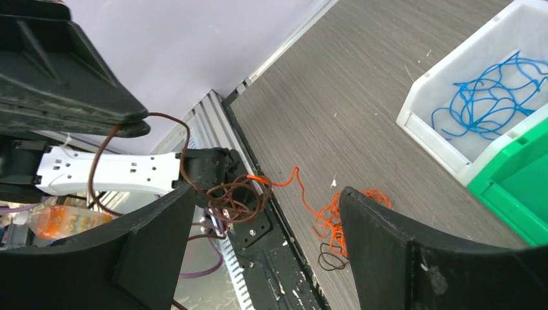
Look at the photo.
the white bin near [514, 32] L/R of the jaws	right
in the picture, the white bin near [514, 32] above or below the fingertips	above
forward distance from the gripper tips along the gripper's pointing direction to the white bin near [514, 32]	23.6 cm
